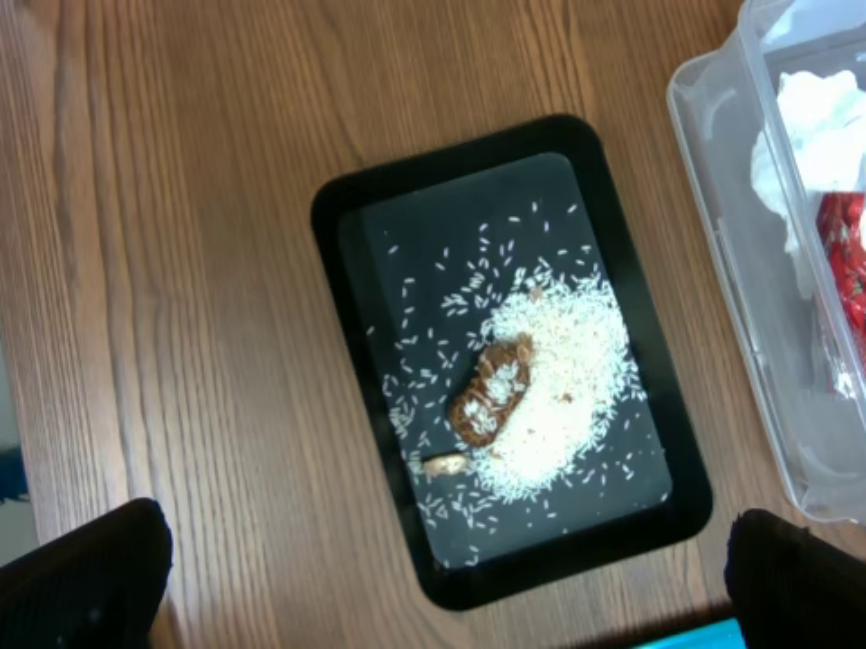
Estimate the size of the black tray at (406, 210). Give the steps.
Actual size ≈ 28.6 cm
Edges: (447, 151), (575, 571)
Size in pixels = √((575 − 447)² + (571 − 151)²) = 439 px
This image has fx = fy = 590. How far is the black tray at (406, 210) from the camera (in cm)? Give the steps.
Depth = focal length × actual size ÷ size in pixels = 590 × 28.6 ÷ 439 = 38.4 cm
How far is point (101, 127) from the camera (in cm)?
39.7
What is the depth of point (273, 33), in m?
0.40
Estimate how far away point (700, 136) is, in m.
0.40
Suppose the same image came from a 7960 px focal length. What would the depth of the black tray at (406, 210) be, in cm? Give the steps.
Depth = focal length × actual size ÷ size in pixels = 7960 × 28.6 ÷ 439 = 518.6 cm
